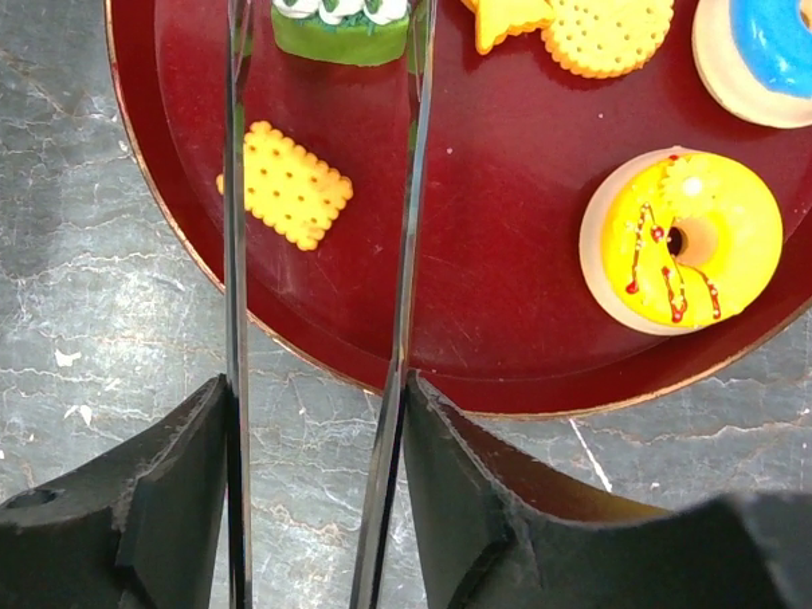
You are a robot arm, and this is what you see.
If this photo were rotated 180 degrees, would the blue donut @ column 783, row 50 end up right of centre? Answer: no
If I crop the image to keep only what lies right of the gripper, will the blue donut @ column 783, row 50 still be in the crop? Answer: yes
